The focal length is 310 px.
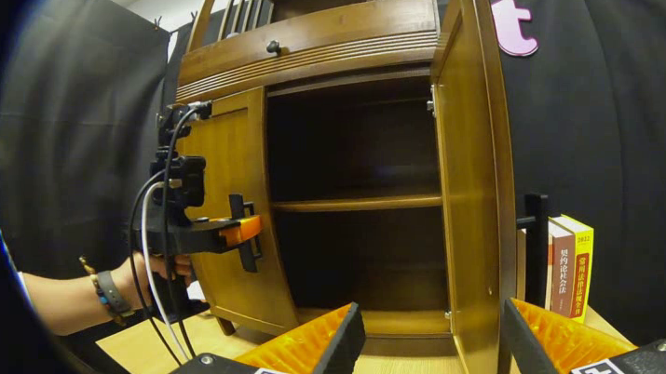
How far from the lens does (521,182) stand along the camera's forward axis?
31.73 inches

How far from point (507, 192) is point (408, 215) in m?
0.68

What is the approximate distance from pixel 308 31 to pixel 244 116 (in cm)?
19.9

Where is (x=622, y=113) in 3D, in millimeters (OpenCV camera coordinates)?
(967, -280, 625)

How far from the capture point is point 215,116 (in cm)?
51.9

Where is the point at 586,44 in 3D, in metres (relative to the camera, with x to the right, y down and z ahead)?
(0.869, -0.598, 0.659)

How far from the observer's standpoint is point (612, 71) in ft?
2.06

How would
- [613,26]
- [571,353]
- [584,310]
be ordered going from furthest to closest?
[613,26]
[584,310]
[571,353]

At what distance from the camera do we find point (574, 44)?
2.234 feet

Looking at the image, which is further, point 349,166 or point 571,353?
point 349,166

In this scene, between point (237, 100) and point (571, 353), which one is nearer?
point (571, 353)

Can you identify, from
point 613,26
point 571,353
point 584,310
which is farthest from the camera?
point 613,26

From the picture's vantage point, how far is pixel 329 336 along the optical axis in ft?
0.41

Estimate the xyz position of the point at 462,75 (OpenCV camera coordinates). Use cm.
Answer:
(9.3, -9.5, 19.3)

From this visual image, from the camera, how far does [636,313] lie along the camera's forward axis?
578mm

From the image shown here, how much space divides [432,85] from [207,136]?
0.42 m

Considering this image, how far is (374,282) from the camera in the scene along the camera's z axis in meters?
0.76

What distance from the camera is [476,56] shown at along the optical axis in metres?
0.14

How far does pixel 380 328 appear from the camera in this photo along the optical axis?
1.751 ft

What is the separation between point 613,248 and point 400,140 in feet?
2.86

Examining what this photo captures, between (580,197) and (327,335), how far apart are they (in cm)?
100.1

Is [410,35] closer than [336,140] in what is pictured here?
Yes

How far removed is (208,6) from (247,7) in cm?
26.3
